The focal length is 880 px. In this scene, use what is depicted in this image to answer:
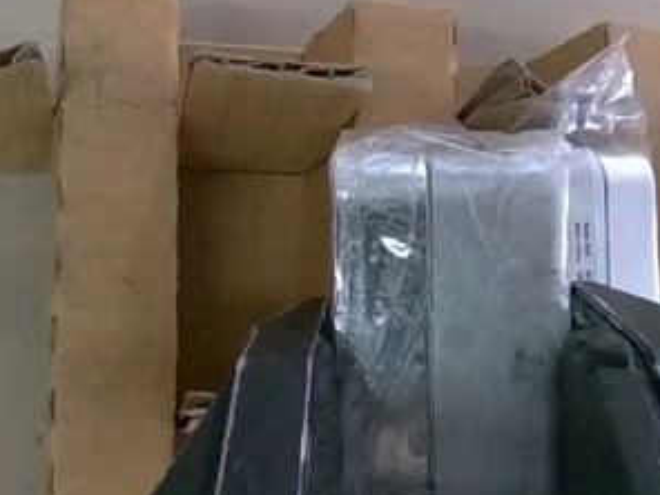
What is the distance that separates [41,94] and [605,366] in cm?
8.5

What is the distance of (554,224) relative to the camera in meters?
0.087

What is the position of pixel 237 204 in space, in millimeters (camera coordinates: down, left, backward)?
(-8, 16, -156)

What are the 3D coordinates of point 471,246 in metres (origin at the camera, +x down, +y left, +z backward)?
(0.000, -0.014, -0.087)

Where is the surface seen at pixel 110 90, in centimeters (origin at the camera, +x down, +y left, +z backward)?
(-2.2, 3.1, -12.6)

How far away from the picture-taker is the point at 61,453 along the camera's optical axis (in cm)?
11.9

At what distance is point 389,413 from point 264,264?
0.072m

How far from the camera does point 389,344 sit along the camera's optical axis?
0.087 meters

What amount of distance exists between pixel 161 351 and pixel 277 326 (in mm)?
39

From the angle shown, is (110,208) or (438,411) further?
(110,208)

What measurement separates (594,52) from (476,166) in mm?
65

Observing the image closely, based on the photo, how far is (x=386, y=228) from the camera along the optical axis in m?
0.088

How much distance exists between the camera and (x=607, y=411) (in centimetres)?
7.1

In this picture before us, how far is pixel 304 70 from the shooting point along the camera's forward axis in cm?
12.6

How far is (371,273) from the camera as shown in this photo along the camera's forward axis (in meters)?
0.088

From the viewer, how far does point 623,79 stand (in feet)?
0.441

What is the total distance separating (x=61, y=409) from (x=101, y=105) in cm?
4.2

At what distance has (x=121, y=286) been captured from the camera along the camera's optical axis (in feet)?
0.406

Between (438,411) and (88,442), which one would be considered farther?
(88,442)
